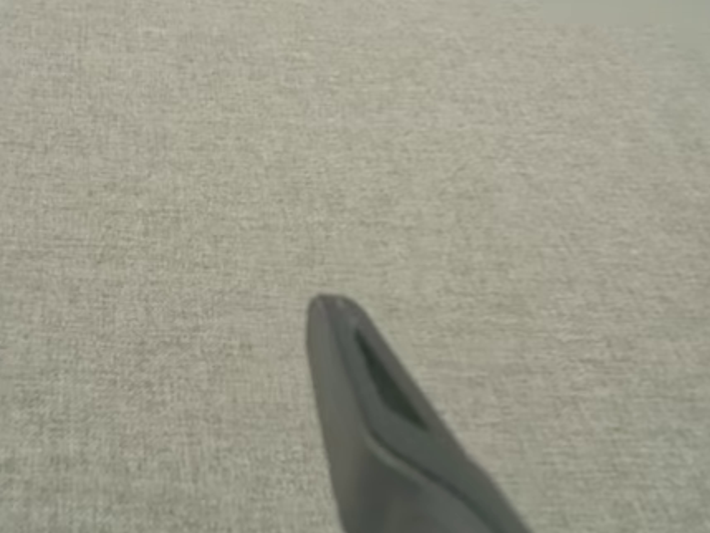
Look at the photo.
Checking: how far is the spot at (624,68) from my camera right now?

Seen from the camera, the spot at (624,68) lies at a depth of 0.33 meters.

The spot at (599,378) is how far from the camera?

The spot at (599,378) lies at roughly 0.21 meters from the camera.

Is the spot at (116,371) nearer to the camera than the spot at (378,449), or the other way round?

Depth-wise, of the spot at (378,449) and the spot at (116,371), the nearer is the spot at (378,449).

